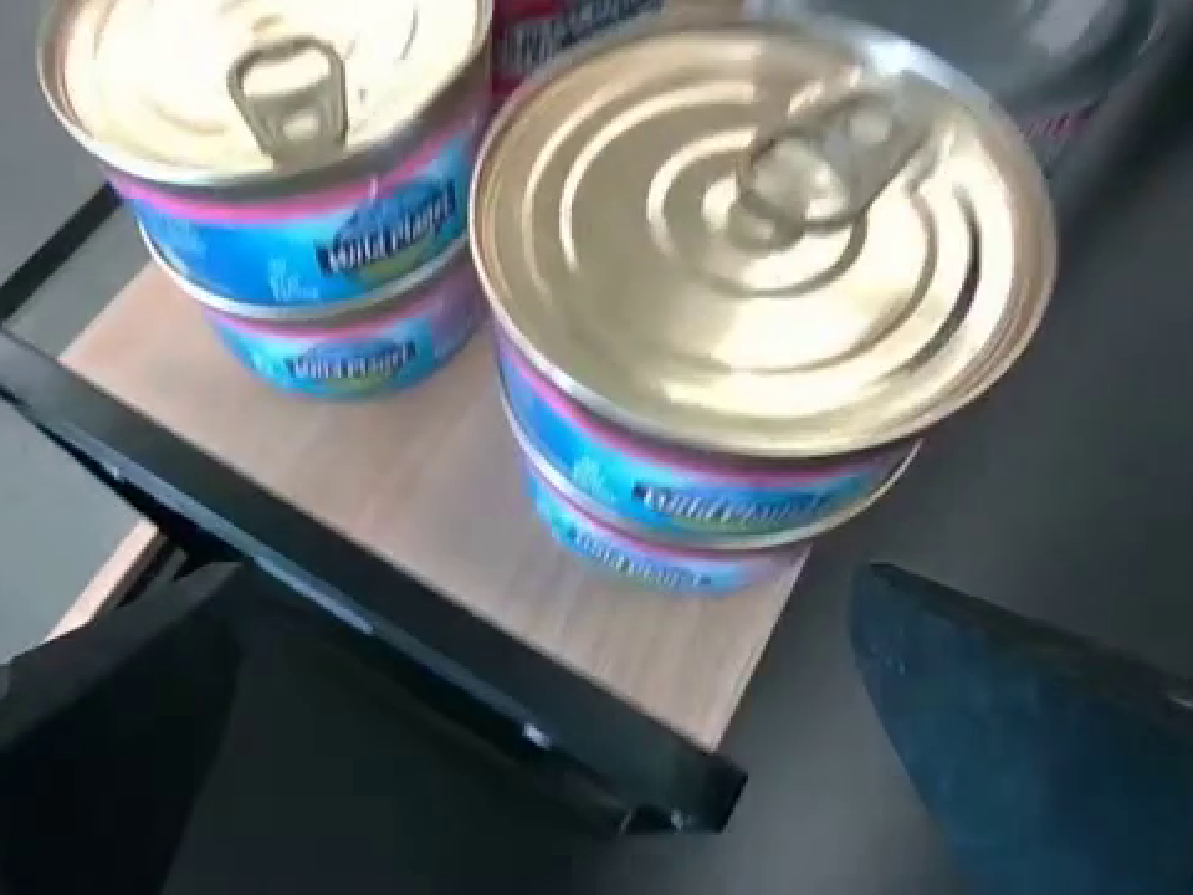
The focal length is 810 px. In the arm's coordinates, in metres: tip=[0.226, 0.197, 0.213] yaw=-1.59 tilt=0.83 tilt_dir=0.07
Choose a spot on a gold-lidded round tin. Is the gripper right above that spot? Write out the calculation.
Gold-lidded round tin: pixel (766, 234)
Spot straight below the gripper: (558, 670)
Offset right in the image ≈ 0.037 m
Offset up in the image ≈ 0.057 m
Image right, in the arm's axes = (cos(yaw), sin(yaw)) = (cos(-1.59), sin(-1.59)) = (-0.019, -1.000)
Image up, in the arm's axes = (-sin(yaw), cos(yaw)) = (1.000, -0.019)
Move = offset right × image right + offset up × image up = 0.037 × (-0.019, -1.000) + 0.057 × (1.000, -0.019) = (0.056, -0.038) m
New position = tip + move = (0.226, 0.197) + (0.056, -0.038) = (0.282, 0.159) m
Distance to move = √(0.056² + (-0.038)²) = 0.068 m
Lined up (within 0.02 m)? 0.068 ≥ 0.02, so no
